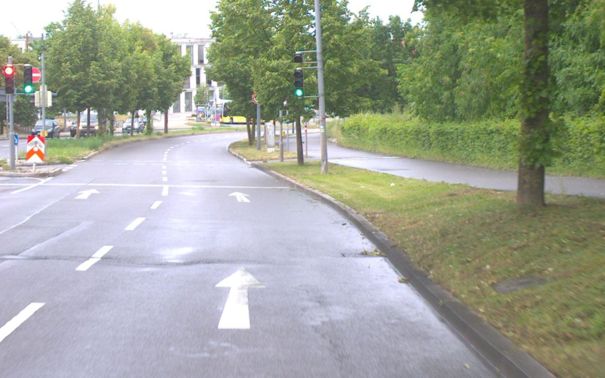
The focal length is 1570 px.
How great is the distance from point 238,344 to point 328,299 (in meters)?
3.09

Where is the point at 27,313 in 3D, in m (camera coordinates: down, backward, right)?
(1.01, -12.82, -2.25)

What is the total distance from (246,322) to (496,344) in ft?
7.98

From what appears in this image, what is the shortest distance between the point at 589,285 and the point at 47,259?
7.16m

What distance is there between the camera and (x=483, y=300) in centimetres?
1253

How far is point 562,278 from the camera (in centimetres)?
1269

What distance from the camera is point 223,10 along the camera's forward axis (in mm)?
54611

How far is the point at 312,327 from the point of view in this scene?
12130mm

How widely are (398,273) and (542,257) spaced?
10.1ft

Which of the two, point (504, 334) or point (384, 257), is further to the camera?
point (384, 257)

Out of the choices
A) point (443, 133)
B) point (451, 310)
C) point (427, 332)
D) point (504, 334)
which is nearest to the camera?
point (504, 334)

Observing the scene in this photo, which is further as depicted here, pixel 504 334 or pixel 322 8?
pixel 322 8

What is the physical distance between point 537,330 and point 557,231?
3933 mm

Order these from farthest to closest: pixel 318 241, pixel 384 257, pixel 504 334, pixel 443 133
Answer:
pixel 443 133 → pixel 318 241 → pixel 384 257 → pixel 504 334

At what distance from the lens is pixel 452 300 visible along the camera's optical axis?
1332 centimetres

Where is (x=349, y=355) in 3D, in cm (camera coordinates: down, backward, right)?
(112, -1073, 32)

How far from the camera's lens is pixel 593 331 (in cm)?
1079

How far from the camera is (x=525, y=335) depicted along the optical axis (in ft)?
35.9

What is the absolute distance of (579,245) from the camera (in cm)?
1362

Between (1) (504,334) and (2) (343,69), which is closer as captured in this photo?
(1) (504,334)

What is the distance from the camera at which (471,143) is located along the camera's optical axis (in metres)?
52.7

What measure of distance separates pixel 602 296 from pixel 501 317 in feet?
2.48

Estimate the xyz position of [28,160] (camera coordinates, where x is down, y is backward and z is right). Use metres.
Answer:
(-0.85, -46.50, -8.13)
